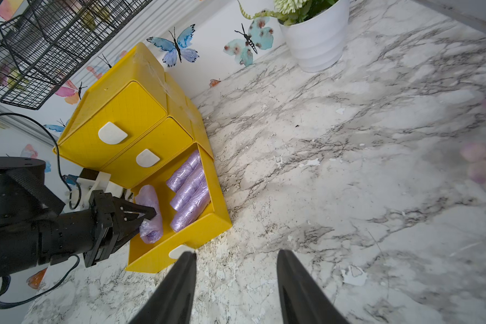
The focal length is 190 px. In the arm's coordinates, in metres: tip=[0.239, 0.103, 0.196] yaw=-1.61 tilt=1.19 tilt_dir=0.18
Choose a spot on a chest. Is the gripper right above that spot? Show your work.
Chest: pixel (125, 106)
Spot straight below the gripper: (308, 294)
Offset right in the image ≈ -0.190 m
Offset up in the image ≈ 0.222 m
Image right, in the arm's axes = (cos(yaw), sin(yaw)) = (cos(-1.61), sin(-1.61)) = (-0.039, -0.999)
Image up, in the arm's axes = (-sin(yaw), cos(yaw)) = (0.999, -0.039)
Move = offset right · image right + offset up · image up = -0.190 · (-0.039, -0.999) + 0.222 · (0.999, -0.039) = (0.229, 0.181) m
Target = tip + move = (0.239, 0.103) + (0.229, 0.181) = (0.468, 0.284) m
Distance to move = √(0.229² + 0.181²) = 0.292 m
Lined up (within 0.02 m)? 0.292 ≥ 0.02, so no
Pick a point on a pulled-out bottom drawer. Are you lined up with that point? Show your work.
Pulled-out bottom drawer: pixel (202, 231)
Spot straight below the gripper: (308, 294)
Offset right in the image ≈ -0.141 m
Offset up in the image ≈ 0.080 m
Image right, in the arm's axes = (cos(yaw), sin(yaw)) = (cos(-1.61), sin(-1.61)) = (-0.039, -0.999)
Image up, in the arm's axes = (-sin(yaw), cos(yaw)) = (0.999, -0.039)
Move = offset right · image right + offset up · image up = -0.141 · (-0.039, -0.999) + 0.080 · (0.999, -0.039) = (0.085, 0.138) m
Target = tip + move = (0.239, 0.103) + (0.085, 0.138) = (0.324, 0.241) m
Distance to move = √(0.085² + 0.138²) = 0.162 m
Lined up (within 0.02 m)? 0.162 ≥ 0.02, so no
